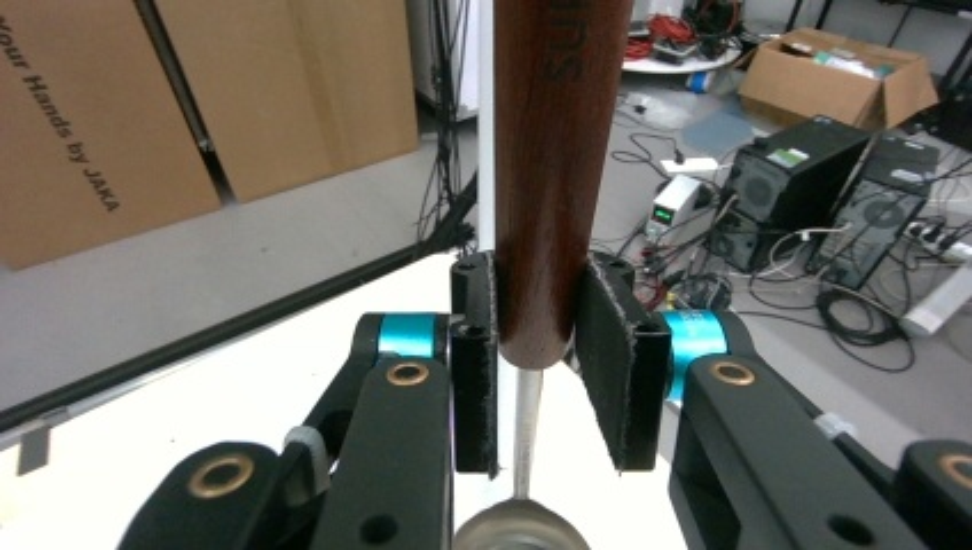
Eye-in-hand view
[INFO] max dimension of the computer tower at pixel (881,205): 44.3 centimetres
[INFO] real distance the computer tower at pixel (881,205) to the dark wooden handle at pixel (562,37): 158.6 centimetres
